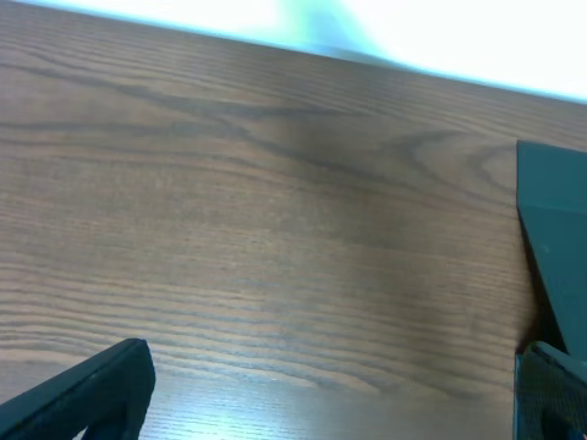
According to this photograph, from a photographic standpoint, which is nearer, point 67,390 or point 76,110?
point 67,390

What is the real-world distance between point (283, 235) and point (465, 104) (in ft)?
0.867

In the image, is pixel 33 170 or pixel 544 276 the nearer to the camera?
pixel 544 276

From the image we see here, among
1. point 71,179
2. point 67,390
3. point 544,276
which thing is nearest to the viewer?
point 67,390

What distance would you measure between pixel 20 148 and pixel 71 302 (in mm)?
162

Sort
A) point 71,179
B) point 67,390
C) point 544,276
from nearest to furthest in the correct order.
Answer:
point 67,390
point 544,276
point 71,179

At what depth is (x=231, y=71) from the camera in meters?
0.443

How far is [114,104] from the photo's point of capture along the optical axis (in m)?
0.429

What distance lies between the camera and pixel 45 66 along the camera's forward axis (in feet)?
1.425

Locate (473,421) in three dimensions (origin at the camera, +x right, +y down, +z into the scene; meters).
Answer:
(0.179, 0.200, 0.376)

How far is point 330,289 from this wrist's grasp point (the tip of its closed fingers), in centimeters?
30.6

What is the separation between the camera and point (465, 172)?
1.413ft

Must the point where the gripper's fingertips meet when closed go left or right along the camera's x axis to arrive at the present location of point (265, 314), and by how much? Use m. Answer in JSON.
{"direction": "left", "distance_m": 0.034}

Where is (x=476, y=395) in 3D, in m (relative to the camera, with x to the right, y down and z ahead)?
(0.184, 0.177, 0.381)

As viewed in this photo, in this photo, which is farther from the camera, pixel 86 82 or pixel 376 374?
pixel 86 82

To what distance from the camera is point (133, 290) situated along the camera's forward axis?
15.36 inches

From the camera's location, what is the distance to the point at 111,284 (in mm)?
391

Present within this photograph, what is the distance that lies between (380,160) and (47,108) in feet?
1.141

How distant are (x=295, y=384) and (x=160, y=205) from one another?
0.218 meters

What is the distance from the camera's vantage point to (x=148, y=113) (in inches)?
16.88

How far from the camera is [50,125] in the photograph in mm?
421

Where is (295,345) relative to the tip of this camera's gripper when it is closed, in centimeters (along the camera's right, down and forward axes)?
(-0.6, 8.7, 29.0)

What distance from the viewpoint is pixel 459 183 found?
1.403 feet

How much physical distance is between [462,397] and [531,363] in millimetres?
349

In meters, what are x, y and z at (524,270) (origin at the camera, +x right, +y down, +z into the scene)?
(0.252, 0.056, 0.410)

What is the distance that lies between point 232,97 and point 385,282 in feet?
0.841

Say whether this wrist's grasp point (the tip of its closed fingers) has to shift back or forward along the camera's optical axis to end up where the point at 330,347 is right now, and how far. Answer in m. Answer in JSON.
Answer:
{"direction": "forward", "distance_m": 0.291}
